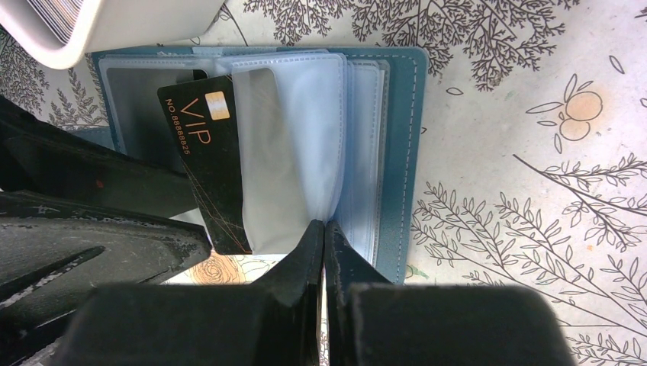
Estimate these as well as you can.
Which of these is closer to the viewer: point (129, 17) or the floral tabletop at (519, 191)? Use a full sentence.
Weighing point (129, 17) against the floral tabletop at (519, 191) for camera distance, the nearer is point (129, 17).
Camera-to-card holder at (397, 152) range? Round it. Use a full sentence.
The card holder at (397, 152) appears at a camera distance of 0.13 m.
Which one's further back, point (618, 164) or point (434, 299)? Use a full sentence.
Of point (618, 164) and point (434, 299), the camera is farther from point (618, 164).
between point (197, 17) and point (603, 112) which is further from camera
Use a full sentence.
Between point (603, 112) and point (197, 17), the one that lies farther from the camera is point (197, 17).
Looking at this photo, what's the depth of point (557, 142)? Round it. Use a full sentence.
The distance between the lens and point (557, 142) is 0.11 m.
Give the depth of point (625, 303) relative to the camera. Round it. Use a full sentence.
The camera sees point (625, 303) at a depth of 0.13 m.
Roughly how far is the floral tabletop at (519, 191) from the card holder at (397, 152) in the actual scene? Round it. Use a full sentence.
From the floral tabletop at (519, 191) to the card holder at (397, 152) it is 0.05 m.
